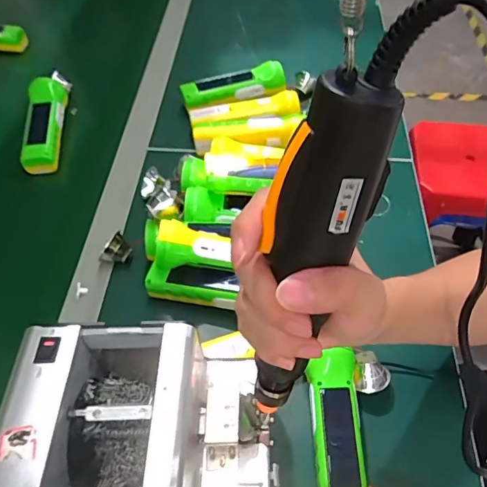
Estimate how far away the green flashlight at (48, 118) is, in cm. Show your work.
Edge pixels: (53, 73), (39, 175)
Real size parallel to the image plane ≈ 15.0 cm
Size in pixels = √((53 − 39)² + (175 − 73)²) = 103 px
Focal length ≈ 450 px
Distance from the camera = focal length × real size / size in pixels = 450 × 15.0 / 103 = 65.5 cm
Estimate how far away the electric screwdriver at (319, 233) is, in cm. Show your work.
Edge pixels: (389, 87), (258, 401)
Real size parallel to the image plane ≈ 18.8 cm
Size in pixels = √((389 − 258)² + (401 − 87)²) = 340 px
Distance from the camera = focal length × real size / size in pixels = 450 × 18.8 / 340 = 24.9 cm
